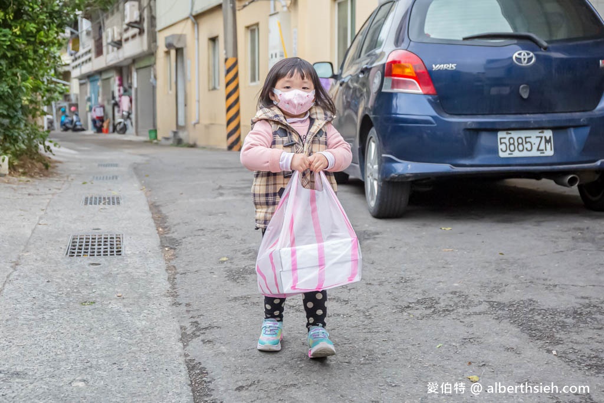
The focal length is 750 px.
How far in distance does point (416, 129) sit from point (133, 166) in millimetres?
7127

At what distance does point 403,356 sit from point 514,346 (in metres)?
0.45

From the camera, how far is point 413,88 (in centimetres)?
513

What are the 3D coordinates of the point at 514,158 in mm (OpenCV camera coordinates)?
(1436, -292, 5090)

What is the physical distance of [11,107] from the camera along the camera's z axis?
829 cm

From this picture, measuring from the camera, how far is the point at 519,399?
7.93 ft

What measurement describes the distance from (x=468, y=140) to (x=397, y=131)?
0.48 metres

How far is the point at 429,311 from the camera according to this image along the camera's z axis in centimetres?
338

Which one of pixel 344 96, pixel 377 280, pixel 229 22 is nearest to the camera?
pixel 377 280

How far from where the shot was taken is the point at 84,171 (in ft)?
33.5

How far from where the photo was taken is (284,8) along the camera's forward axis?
585 inches

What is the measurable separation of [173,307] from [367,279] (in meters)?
1.05

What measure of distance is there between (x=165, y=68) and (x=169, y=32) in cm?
137

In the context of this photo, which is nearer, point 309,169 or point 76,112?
point 309,169

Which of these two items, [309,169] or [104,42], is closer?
[309,169]

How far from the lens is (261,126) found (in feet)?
9.23

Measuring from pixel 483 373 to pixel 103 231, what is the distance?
11.3ft

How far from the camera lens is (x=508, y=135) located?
16.7ft

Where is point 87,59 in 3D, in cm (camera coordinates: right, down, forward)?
(-1158, -762, 4047)

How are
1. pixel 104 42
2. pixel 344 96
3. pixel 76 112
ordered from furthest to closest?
pixel 76 112
pixel 104 42
pixel 344 96

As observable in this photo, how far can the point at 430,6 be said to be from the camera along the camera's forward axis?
5.38 meters

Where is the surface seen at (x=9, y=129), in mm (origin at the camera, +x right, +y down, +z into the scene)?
(-3249, -800, 8352)

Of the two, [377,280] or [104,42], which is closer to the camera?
[377,280]
